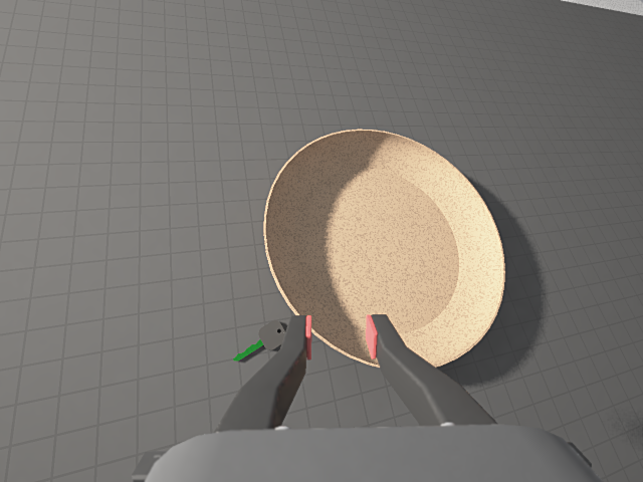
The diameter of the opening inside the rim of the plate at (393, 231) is 27.5 cm.
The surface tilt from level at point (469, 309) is 37°.
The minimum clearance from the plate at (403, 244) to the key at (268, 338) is 2.5 cm.
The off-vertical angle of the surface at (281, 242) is 57°.
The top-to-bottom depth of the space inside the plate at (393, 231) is 3.4 cm.
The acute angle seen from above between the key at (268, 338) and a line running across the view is 33°.
